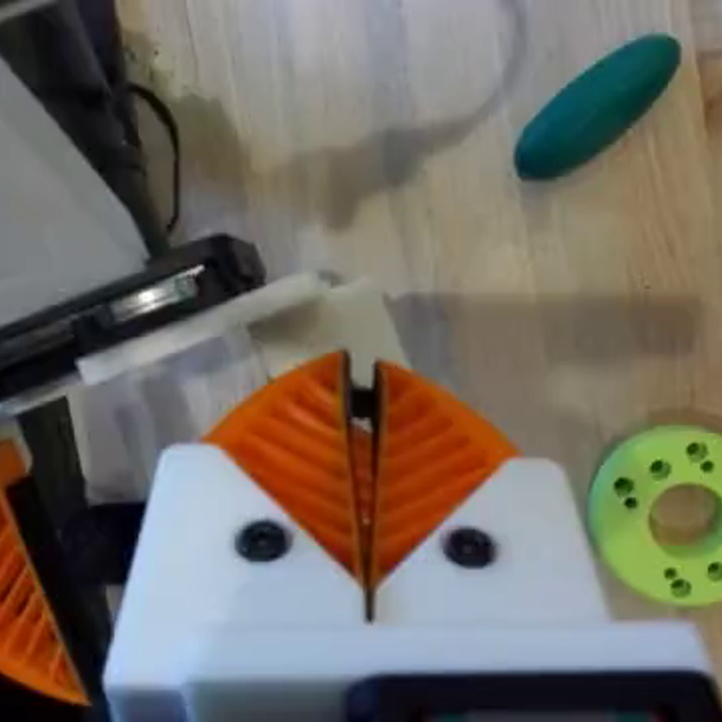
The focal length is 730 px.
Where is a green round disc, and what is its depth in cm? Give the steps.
Pixel: (688, 570)
Edge pixels: (685, 426), (685, 604)
Apparent size = 604 - 426 = 178 px
True size ≈ 8.9 cm
Depth = focal length · true size / apparent size = 730 · 8.9 / 178 = 36.5 cm
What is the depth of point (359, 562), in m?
0.135
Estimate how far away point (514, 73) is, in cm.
36.8
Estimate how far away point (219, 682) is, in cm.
10.3
